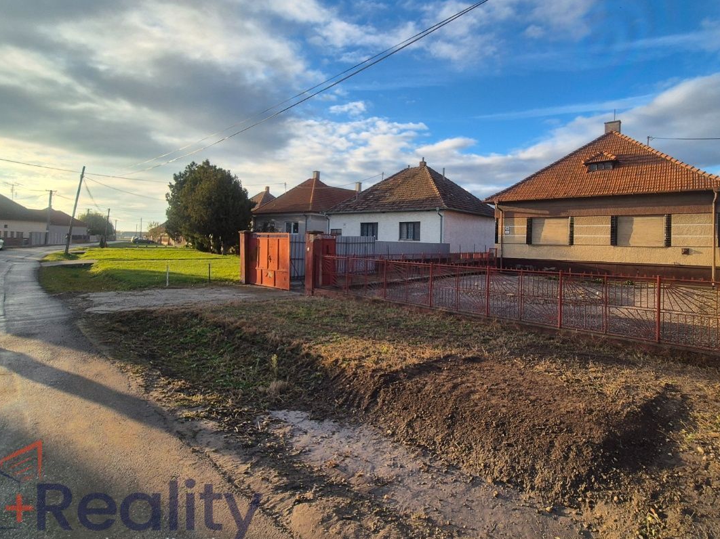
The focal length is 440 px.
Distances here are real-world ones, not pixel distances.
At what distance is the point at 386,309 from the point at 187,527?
821 cm

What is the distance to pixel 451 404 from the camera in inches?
187

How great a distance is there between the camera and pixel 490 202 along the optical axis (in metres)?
22.6

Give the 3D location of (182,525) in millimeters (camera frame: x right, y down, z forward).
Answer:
(-1130, 1637, 3031)

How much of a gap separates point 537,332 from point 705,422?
3.90 meters

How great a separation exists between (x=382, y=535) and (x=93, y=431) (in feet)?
9.94

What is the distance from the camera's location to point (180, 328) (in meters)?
9.31

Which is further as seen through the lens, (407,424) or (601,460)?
(407,424)

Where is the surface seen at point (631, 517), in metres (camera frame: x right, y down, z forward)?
(1.89, 1.71, 3.06)

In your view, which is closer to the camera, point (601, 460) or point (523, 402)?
point (601, 460)

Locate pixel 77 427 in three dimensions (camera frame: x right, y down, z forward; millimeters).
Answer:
(-2684, 1495, 4501)

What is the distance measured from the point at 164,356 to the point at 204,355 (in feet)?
1.98

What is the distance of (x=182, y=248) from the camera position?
4463cm

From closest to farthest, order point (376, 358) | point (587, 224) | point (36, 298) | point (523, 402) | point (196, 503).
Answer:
point (196, 503) → point (523, 402) → point (376, 358) → point (36, 298) → point (587, 224)

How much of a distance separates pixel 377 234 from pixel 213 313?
17706 millimetres

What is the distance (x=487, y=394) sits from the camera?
493 cm

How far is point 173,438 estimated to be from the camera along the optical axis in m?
4.29

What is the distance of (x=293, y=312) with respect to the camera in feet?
34.2

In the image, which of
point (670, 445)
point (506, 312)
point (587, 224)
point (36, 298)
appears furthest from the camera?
point (587, 224)

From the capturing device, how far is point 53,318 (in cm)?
1001

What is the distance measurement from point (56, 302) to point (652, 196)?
2150 centimetres

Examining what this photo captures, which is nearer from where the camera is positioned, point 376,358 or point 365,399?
point 365,399

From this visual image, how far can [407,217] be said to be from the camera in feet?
83.1
